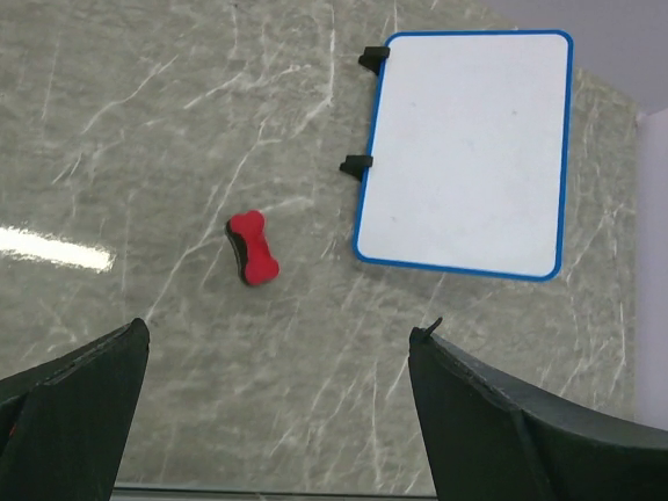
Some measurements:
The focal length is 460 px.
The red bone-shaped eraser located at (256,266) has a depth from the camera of 456 mm.
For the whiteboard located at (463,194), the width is 210 mm.
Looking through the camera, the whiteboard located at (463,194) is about 489 mm away.
